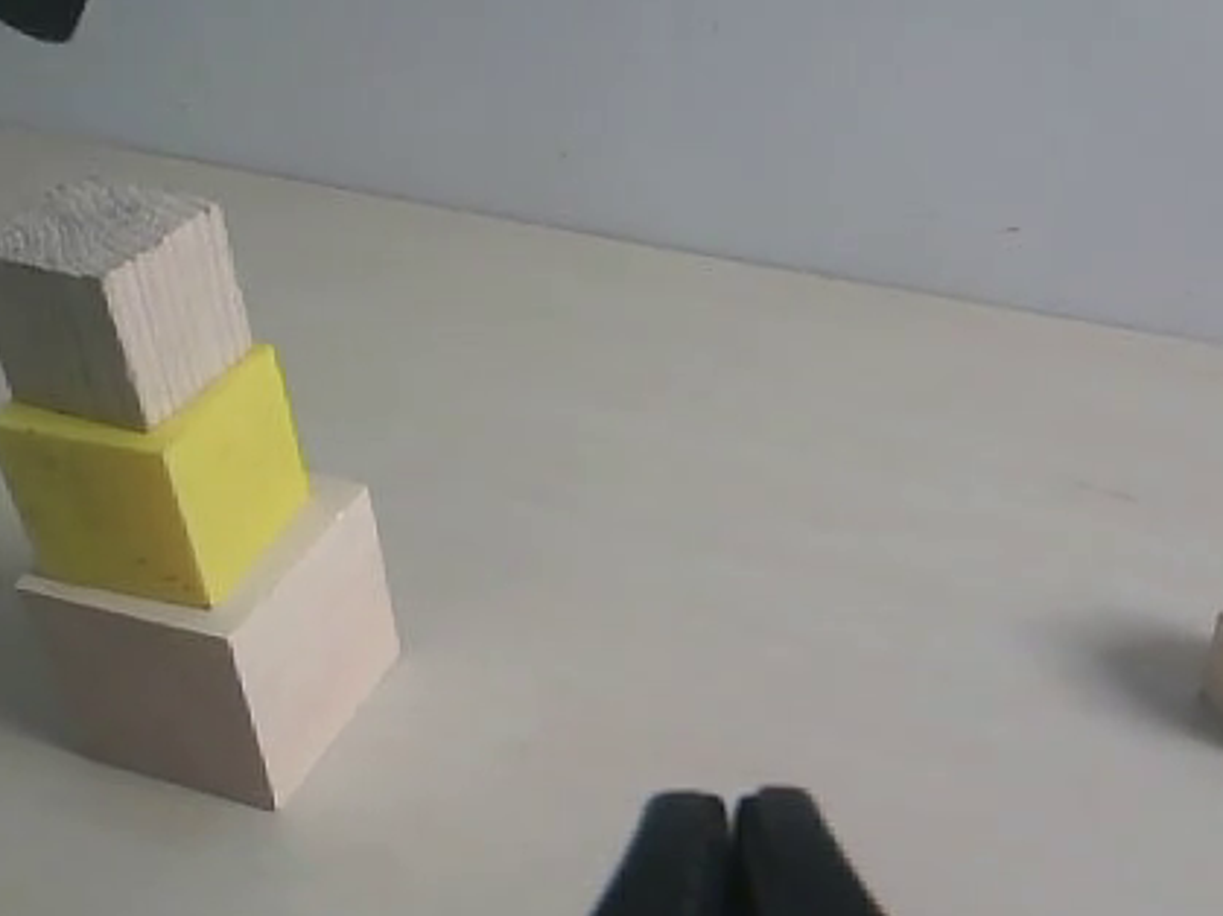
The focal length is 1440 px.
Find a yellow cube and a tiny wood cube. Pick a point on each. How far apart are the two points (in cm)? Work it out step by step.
Yellow cube: at (164, 511), depth ≈ 41.9 cm
Tiny wood cube: at (112, 304), depth ≈ 38.7 cm
Difference across the image ≈ 5.6 cm
Depth difference = 41.9 − 38.7 = 3.2 cm
Distance = √(difference across the image² + depth difference²) = √(5.6² + 3.2²) = 6.4 cm
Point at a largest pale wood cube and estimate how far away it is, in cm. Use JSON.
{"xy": [229, 698], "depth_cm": 45.0}
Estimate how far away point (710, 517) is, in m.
0.604
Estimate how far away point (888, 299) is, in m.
0.748
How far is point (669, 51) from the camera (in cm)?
73.0
